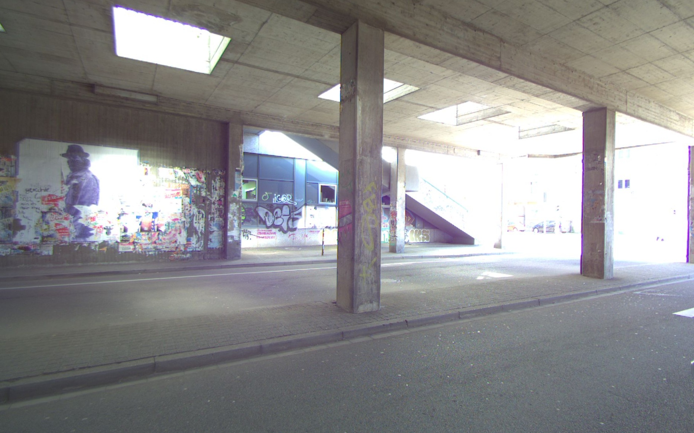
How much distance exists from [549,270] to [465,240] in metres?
11.3

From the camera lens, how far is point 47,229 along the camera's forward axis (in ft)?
33.1

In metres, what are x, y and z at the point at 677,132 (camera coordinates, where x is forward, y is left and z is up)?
(11.37, -10.45, 2.55)

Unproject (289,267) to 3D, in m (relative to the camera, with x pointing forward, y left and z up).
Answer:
(10.78, 1.68, -1.44)

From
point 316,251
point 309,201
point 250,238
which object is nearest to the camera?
point 316,251

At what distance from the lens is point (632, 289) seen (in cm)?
768

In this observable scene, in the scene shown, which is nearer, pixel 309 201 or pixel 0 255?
pixel 0 255

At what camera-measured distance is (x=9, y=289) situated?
23.6ft

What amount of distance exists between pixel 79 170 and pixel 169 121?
2.81 m

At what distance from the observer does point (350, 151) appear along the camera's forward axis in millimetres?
5237

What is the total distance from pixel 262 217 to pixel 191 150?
17.4 ft

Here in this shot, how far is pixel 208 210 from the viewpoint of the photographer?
1222cm

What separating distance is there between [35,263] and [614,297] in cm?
1379

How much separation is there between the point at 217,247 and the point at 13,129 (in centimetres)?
600

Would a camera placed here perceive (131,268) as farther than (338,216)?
Yes

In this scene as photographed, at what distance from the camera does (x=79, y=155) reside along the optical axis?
1043 cm

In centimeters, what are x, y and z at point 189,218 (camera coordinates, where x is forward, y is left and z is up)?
(1189, 508, -7)

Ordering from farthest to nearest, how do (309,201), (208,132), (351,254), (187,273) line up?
(309,201) → (208,132) → (187,273) → (351,254)

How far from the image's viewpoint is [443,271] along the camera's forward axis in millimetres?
10008

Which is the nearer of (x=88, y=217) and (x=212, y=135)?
(x=88, y=217)

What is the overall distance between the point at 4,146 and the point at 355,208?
1013 cm

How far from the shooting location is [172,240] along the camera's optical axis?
11658 millimetres

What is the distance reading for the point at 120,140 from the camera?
10.9 meters
